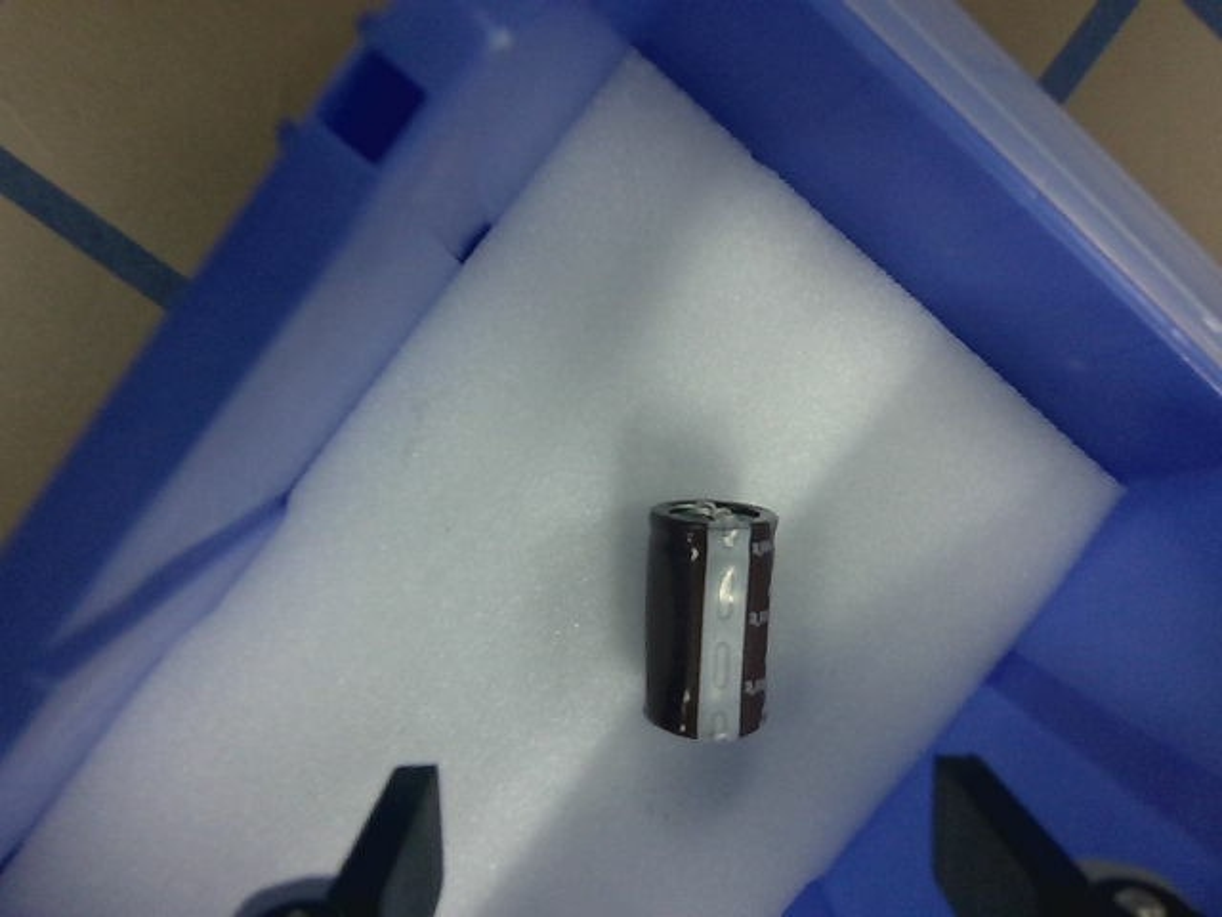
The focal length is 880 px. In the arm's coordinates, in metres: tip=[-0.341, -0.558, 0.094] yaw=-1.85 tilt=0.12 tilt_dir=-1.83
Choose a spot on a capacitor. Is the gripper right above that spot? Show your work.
Capacitor: at (711, 545)
Spot straight below the gripper: (625, 645)
Error right in the picture ~ 0.018 m
Error up in the picture ~ 0.033 m
Picture right, in the arm's axes = (cos(yaw), sin(yaw)) = (cos(-1.85), sin(-1.85)) = (-0.276, -0.961)
Picture up, in the arm's axes = (-sin(yaw), cos(yaw)) = (0.961, -0.276)
Move = error right * picture right + error up * picture up = 0.018 * (-0.276, -0.961) + 0.033 * (0.961, -0.276) = (0.027, -0.026) m
Target = tip + move = (-0.341, -0.558) + (0.027, -0.026) = (-0.314, -0.584) m
Length of the move = sqrt(0.027**2 + (-0.026)**2) = 0.037 m
Lined up (within 0.02 m)? 0.037 >= 0.02, so no
